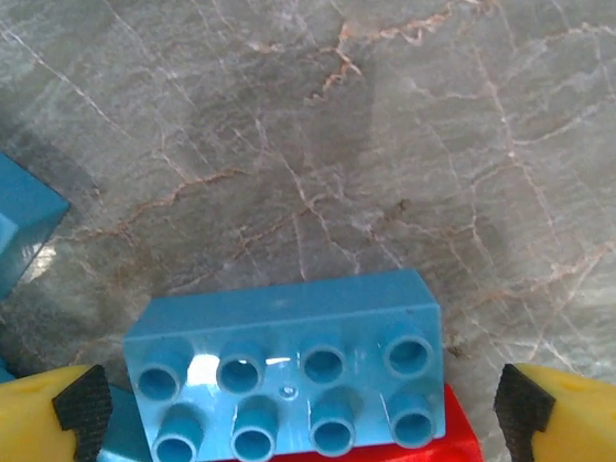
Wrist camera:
The z-distance from the camera to the light blue eight-stud brick seen at column 291, row 362 is 9 centimetres.
Measured from the camera, point column 101, row 141 is 9 centimetres away.
From the viewpoint of this photo, point column 336, row 78 is 9 centimetres away.
From where the picture was taken, point column 200, row 150 is about 9 centimetres away.
distance from the light blue eight-stud brick seen at column 291, row 362 to point column 101, row 141 is roughly 6 centimetres
Looking through the camera, point column 430, row 418 is about 9 centimetres away.
The distance from the camera to point column 355, row 212 comes out to 10 centimetres.
Measured point to point, point column 200, row 150 and point column 336, row 78 are 3 centimetres apart.
